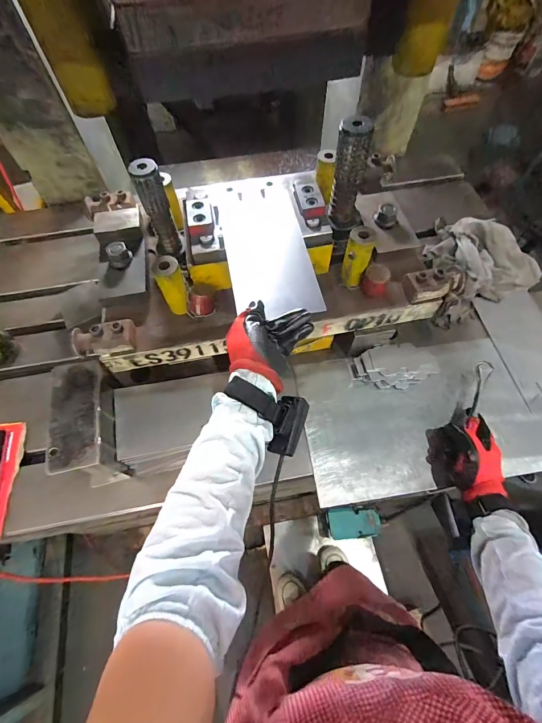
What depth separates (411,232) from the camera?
59.8 cm

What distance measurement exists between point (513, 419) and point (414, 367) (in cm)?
20.2

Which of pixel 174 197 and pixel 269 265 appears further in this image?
pixel 174 197

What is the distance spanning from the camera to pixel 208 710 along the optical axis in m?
0.216

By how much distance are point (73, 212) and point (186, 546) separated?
956 mm

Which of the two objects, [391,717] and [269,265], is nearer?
[391,717]

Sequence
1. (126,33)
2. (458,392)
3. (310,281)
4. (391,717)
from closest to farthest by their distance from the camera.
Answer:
1. (391,717)
2. (126,33)
3. (310,281)
4. (458,392)

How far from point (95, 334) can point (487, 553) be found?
61.4 centimetres

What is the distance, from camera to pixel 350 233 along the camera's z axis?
0.505 metres

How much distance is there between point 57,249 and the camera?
0.875 metres

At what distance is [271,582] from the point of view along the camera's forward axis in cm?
119.1

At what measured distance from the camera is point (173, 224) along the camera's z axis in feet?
1.768

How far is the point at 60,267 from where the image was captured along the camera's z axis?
85.9 centimetres

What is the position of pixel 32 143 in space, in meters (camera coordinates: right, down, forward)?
(-0.551, -0.503, 0.764)

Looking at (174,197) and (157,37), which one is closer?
(157,37)

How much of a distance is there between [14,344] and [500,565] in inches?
35.86

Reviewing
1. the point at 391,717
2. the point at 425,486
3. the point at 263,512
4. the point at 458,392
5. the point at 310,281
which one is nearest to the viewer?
the point at 391,717

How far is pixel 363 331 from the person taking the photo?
0.595 m

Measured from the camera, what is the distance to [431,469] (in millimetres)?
561

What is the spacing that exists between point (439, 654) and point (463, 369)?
0.452m

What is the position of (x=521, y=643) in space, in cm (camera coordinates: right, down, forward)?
(24.5, 27.6, 32.4)

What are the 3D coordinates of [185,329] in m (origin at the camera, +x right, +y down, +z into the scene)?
(-0.138, -0.051, 0.537)

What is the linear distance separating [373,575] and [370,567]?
0.076 ft
